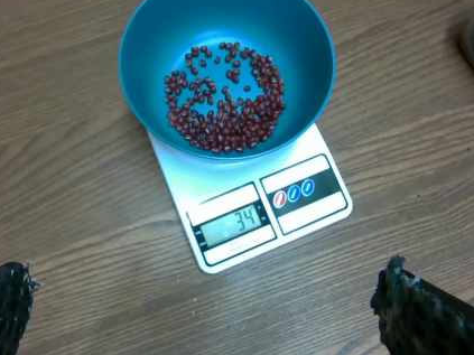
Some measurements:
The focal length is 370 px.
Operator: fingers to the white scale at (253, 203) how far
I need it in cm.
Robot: 24.0
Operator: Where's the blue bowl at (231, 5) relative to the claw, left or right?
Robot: right
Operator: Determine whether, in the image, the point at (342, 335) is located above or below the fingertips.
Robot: below
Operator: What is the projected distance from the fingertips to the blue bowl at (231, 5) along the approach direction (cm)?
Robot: 28.6
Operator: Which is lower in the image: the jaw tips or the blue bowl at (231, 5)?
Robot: the jaw tips
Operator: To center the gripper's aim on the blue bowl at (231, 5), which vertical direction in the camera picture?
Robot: up
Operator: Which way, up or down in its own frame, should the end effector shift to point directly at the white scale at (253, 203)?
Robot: down
